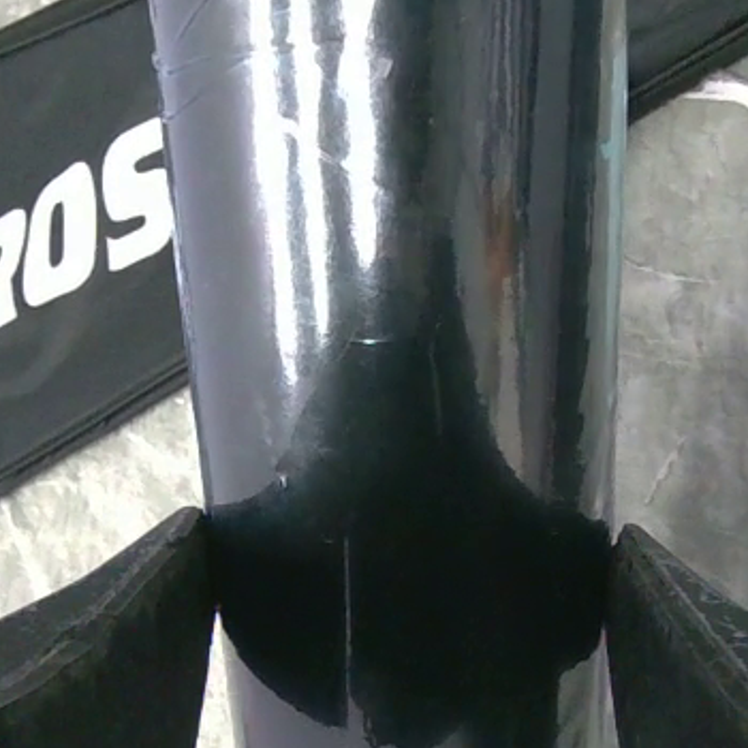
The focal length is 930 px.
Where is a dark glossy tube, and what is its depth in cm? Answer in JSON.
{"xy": [390, 48], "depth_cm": 10.4}
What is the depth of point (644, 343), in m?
0.257
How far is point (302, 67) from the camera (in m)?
0.106
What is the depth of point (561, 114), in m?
0.114
